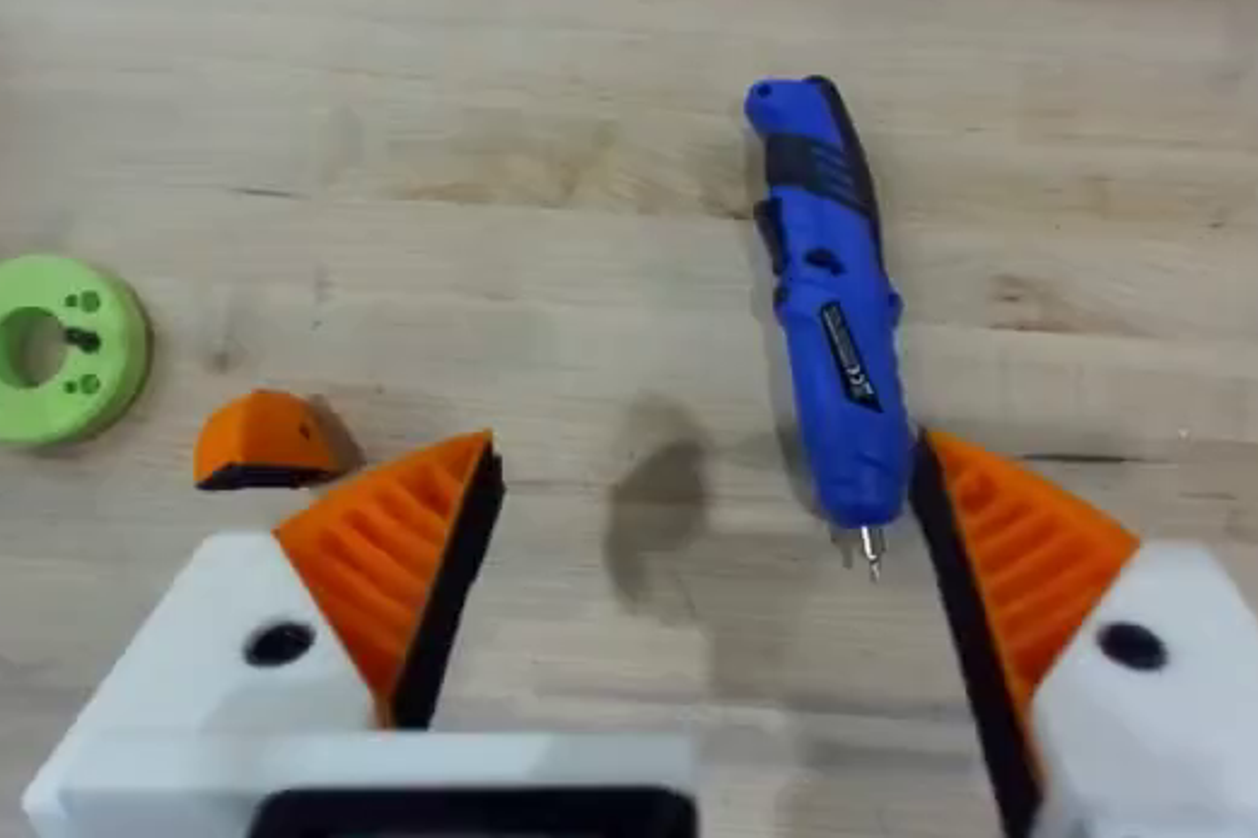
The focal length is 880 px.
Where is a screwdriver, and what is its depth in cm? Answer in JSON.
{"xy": [817, 211], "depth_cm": 38.8}
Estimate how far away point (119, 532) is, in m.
0.417
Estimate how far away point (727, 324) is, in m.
0.421
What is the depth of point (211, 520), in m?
0.416
